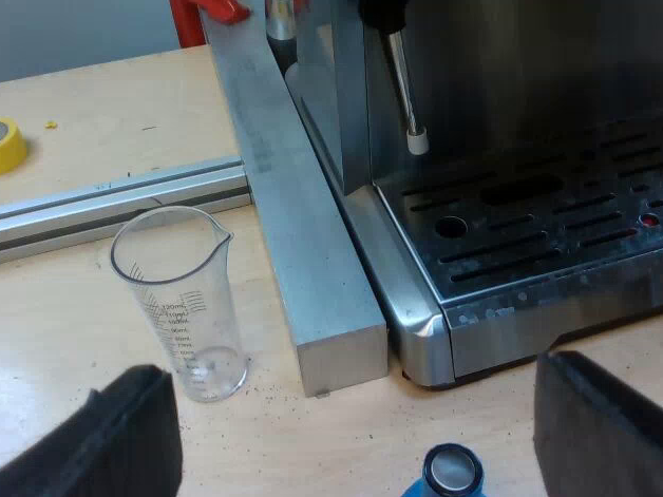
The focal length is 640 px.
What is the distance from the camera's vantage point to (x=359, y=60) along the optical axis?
1.208 ft

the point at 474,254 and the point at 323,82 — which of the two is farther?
the point at 323,82

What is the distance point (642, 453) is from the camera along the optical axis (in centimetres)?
8.2

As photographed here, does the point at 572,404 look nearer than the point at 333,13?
Yes

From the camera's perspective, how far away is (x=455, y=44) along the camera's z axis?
37.9 centimetres

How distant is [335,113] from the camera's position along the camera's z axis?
399 mm

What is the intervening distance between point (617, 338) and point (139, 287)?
278 mm

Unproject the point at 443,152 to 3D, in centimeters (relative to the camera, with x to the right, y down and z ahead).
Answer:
(7.5, -6.4, 42.6)

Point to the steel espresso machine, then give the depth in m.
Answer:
[521,112], 0.423 m

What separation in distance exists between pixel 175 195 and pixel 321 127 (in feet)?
0.393

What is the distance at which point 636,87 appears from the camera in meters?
0.435

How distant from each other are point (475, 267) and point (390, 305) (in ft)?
0.175

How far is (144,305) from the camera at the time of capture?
1.013ft

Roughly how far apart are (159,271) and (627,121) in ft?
1.086

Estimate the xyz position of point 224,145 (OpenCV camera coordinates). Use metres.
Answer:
(-0.094, -0.090, 0.564)

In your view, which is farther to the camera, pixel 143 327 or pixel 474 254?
pixel 143 327

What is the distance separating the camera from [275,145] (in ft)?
1.550

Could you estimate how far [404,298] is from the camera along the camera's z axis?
355 millimetres
